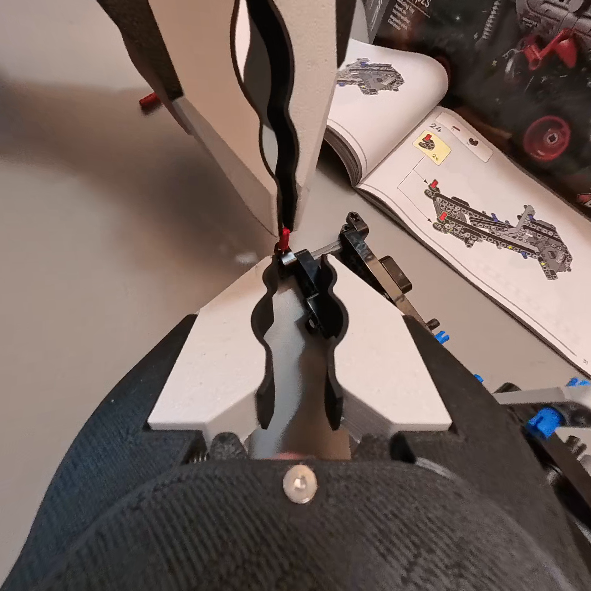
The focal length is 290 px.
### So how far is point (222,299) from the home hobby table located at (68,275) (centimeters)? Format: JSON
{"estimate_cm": 9.7}

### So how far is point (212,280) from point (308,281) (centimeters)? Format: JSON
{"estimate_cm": 5.3}

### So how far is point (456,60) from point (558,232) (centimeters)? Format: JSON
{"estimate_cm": 15.6}

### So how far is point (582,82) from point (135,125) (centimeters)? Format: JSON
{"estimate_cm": 29.1}

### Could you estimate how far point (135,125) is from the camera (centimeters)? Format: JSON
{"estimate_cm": 17.8}

